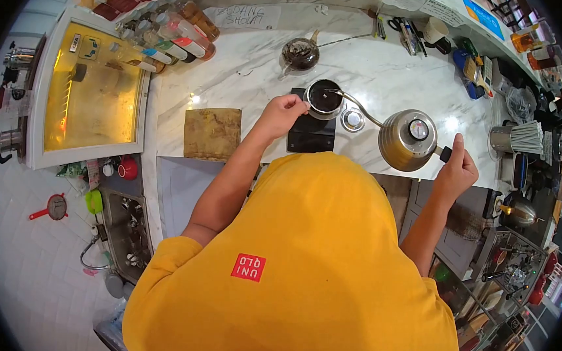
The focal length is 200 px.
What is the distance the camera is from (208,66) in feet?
1.878

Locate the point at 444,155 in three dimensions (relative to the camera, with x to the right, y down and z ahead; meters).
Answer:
(0.273, -0.036, 0.254)

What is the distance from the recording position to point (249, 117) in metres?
0.582

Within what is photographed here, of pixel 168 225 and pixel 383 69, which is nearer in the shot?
pixel 383 69

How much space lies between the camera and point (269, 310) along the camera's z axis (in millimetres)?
137

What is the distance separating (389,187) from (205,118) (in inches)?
48.34

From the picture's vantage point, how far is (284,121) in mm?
377

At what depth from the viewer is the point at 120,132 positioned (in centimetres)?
51.1

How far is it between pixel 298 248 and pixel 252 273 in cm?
5.3

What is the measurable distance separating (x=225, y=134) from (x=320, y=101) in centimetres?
31.9

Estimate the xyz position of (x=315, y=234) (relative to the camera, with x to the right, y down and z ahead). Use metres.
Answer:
(0.038, 0.064, 0.211)

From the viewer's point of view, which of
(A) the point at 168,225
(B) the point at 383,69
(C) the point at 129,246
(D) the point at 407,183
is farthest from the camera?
(D) the point at 407,183

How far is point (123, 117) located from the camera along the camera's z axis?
505 mm

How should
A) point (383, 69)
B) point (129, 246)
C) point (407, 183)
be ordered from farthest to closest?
point (407, 183), point (129, 246), point (383, 69)

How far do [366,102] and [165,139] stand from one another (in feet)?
2.210

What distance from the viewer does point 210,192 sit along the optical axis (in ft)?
1.235

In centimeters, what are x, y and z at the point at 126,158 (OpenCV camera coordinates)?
(-62.7, -7.3, 63.9)

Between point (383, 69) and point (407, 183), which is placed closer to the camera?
point (383, 69)

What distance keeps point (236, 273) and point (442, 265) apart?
1211 millimetres

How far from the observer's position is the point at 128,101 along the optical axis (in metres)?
0.513

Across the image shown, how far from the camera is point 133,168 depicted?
0.652 metres

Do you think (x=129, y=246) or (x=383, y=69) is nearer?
(x=383, y=69)

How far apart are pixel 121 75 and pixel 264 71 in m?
0.520
